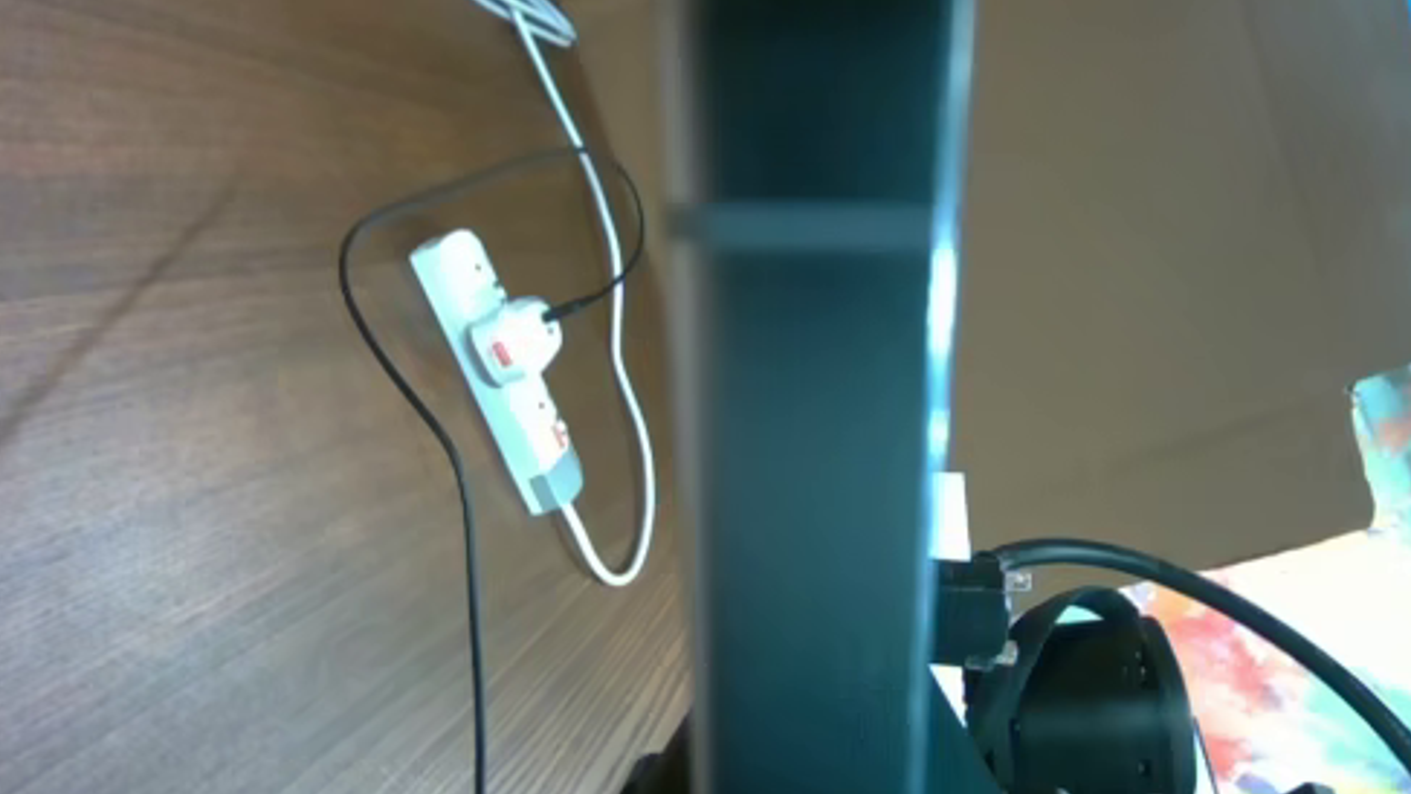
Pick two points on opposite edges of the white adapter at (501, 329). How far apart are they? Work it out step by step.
True size ≈ 20.6 cm
Edges: (455, 230), (577, 492)
Apparent size = √((577 − 455)² + (492 − 230)²) = 289 px
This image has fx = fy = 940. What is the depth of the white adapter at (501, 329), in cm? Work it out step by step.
Depth = focal length × true size / apparent size = 940 × 20.6 / 289 = 67.0 cm
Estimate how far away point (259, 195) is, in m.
0.501
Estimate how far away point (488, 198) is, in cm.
72.9
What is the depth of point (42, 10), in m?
0.411
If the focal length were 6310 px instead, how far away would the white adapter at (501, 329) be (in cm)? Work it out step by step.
Depth = focal length × true size / apparent size = 6310 × 20.6 / 289 = 449.8 cm
